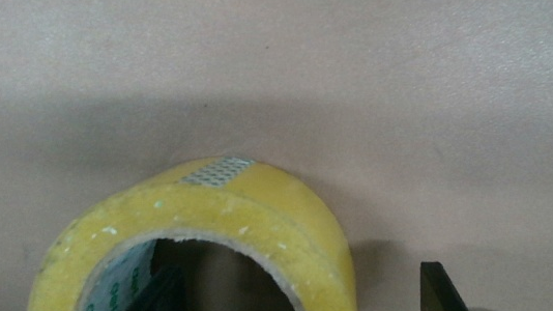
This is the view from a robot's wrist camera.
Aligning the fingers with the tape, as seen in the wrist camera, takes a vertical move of 40 mm up.
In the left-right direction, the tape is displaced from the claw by 17 mm to the left.
